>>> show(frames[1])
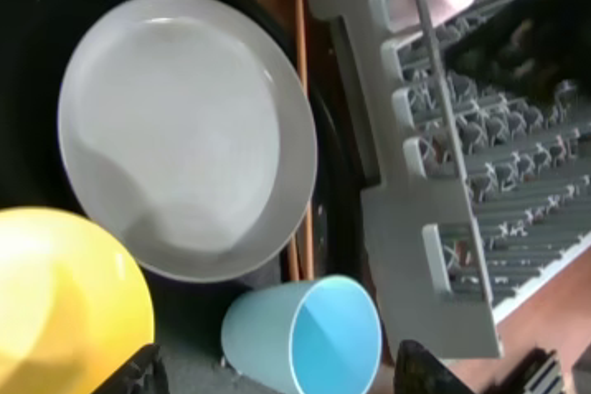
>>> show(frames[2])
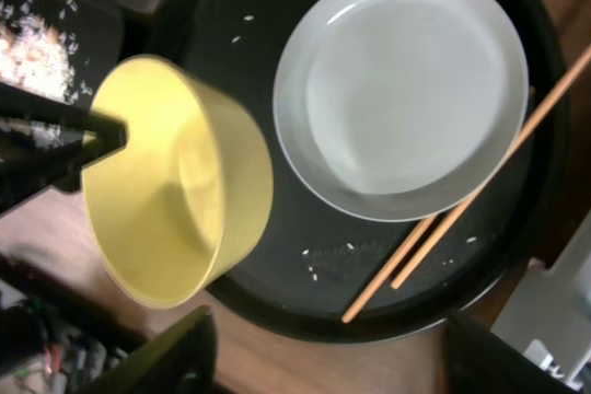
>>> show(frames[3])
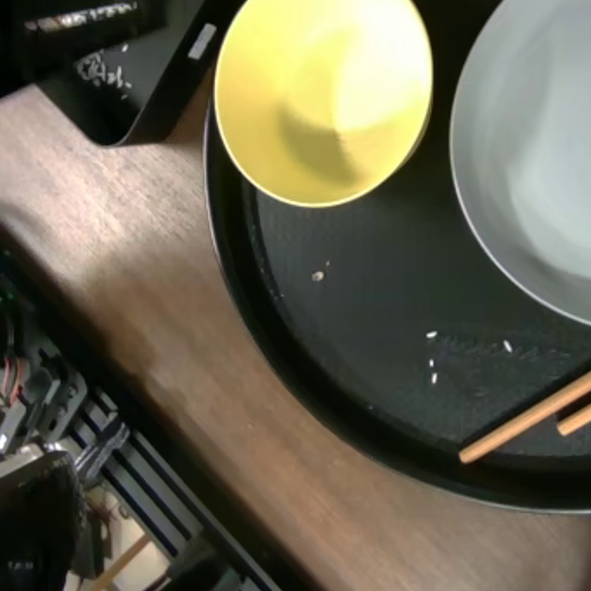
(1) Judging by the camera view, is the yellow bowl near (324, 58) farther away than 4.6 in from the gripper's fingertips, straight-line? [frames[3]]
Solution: yes
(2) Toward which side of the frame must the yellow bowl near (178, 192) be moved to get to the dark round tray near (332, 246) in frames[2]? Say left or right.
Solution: right
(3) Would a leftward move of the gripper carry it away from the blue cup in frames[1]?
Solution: yes
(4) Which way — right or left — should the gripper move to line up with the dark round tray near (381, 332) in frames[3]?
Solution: right
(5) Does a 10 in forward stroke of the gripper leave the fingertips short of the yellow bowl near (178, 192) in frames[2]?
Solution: no
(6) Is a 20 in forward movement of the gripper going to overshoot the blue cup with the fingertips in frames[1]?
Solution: yes
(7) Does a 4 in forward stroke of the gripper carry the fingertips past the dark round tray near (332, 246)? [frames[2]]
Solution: no
